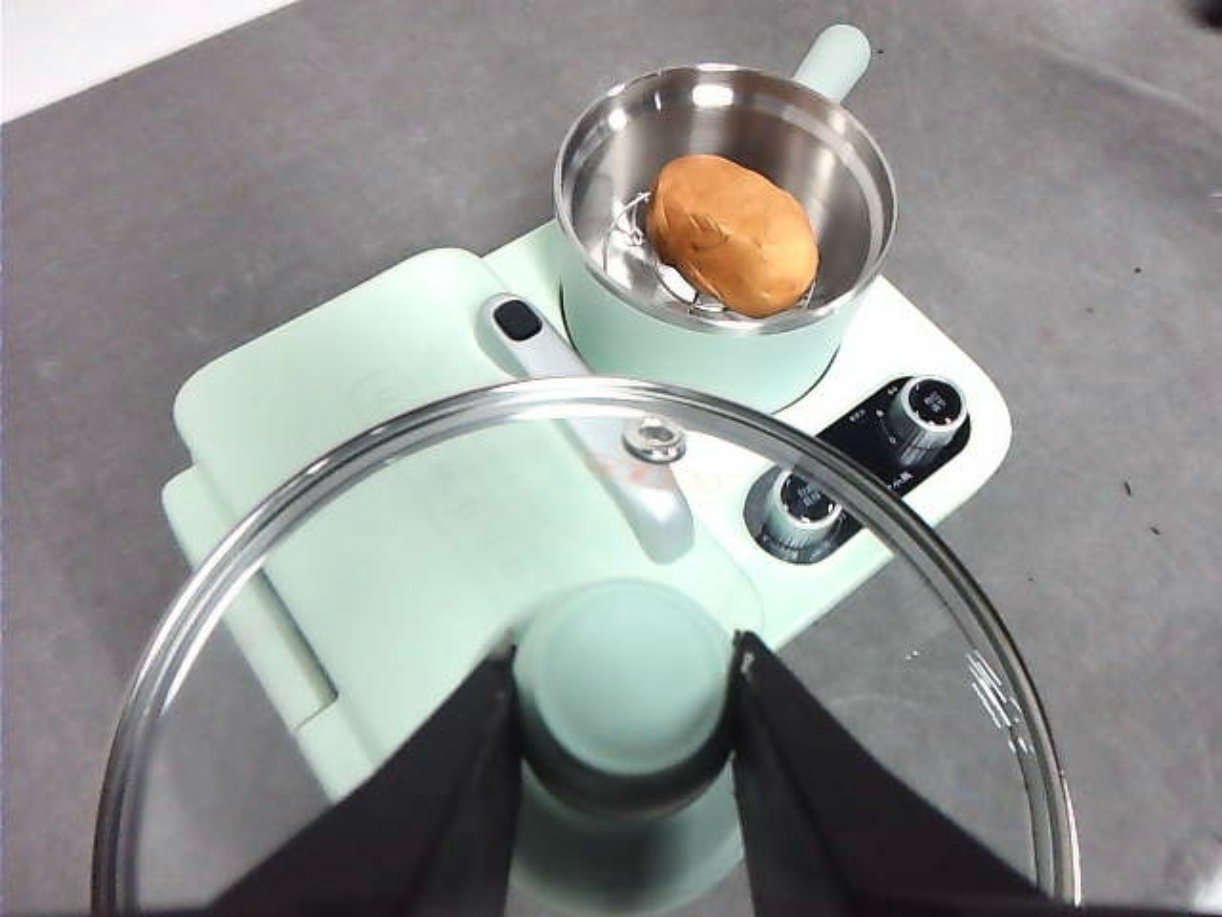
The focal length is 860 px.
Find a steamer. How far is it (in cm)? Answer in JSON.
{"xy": [669, 354], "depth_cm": 39.0}
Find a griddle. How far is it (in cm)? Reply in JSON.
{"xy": [411, 554], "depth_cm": 36.5}
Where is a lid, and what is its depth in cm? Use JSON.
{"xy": [382, 633], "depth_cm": 35.3}
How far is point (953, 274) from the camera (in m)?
0.559
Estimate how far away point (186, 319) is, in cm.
51.3
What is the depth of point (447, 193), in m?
0.562
